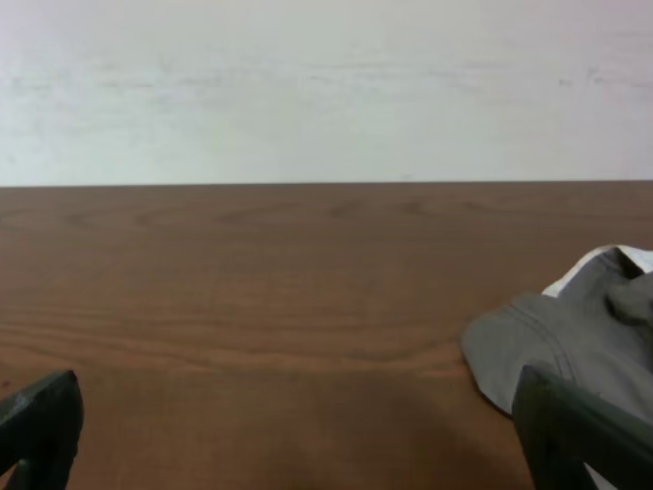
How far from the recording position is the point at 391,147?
560mm

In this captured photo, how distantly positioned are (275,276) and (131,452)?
199 mm

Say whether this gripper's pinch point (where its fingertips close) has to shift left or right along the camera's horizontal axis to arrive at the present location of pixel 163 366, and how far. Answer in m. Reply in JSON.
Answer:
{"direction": "left", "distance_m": 0.114}

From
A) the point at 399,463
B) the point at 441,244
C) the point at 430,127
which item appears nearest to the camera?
the point at 399,463

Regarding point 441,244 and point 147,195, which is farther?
point 147,195

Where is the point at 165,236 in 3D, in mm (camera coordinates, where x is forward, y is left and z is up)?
(486, 182, 10)

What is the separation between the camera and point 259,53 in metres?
0.510

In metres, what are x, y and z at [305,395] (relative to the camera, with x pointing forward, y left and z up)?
(0.302, 0.015, -0.103)

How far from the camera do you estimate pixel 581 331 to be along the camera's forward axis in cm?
30.3

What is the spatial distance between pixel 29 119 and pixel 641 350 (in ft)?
2.308

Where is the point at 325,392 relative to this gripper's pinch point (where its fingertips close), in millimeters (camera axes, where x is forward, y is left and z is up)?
(210, -6, -67)

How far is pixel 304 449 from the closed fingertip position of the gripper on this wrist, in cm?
19.3

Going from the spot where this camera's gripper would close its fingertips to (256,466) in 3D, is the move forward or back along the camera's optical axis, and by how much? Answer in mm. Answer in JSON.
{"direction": "forward", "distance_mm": 162}

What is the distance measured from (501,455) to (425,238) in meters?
0.249

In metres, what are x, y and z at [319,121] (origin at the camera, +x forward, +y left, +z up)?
(0.548, 0.010, 0.153)

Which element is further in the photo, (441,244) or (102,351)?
(441,244)

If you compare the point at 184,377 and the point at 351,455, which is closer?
the point at 351,455

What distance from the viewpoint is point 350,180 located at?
58.5 centimetres

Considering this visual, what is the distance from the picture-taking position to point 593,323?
12.88 inches

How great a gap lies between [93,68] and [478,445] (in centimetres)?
56.9

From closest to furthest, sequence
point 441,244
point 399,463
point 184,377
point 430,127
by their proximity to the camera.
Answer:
1. point 399,463
2. point 184,377
3. point 441,244
4. point 430,127

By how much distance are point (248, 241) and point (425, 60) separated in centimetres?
28.5

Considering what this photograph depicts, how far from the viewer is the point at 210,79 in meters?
0.527

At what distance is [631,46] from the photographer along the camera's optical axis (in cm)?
49.1

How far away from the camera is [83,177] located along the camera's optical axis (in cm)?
60.1

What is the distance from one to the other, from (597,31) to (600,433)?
54.2 centimetres

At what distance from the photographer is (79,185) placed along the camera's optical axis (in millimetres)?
608
